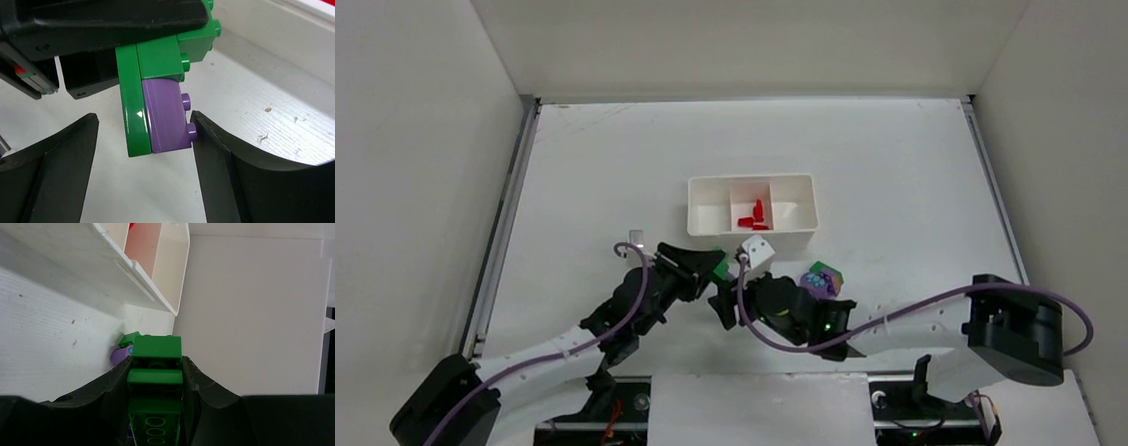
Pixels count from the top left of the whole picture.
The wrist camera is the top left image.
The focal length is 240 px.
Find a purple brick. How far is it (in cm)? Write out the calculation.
Location: (167, 113)
Opposite edges: (164, 78), (175, 149)
Size in pixels = sqrt((175 - 164)**2 + (149 - 78)**2) = 72 px
Actual size ~ 3.1 cm
Depth = focal length * actual size / size in pixels = 240 * 3.1 / 72 = 10.3 cm
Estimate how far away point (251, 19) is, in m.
0.21
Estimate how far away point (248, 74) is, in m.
0.24
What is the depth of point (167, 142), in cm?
9.8
